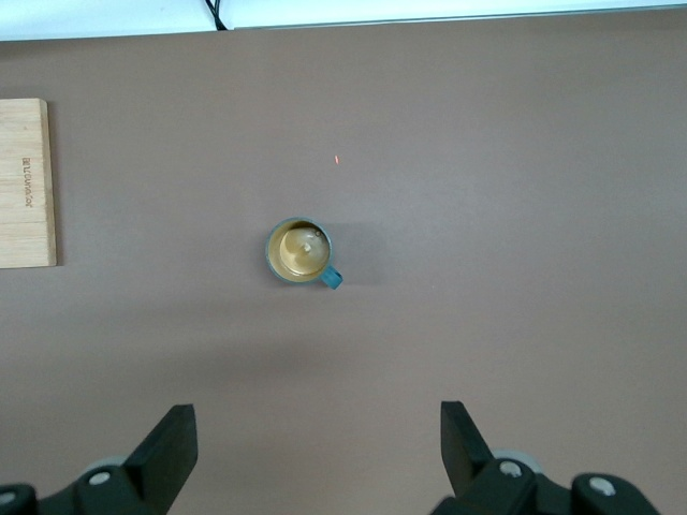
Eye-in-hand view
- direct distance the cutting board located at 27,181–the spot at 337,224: 0.447 metres
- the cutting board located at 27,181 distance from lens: 0.587 metres
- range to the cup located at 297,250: 0.602 metres
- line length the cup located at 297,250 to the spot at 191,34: 0.348 metres
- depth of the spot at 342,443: 0.612 metres
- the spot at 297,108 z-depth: 0.599 metres
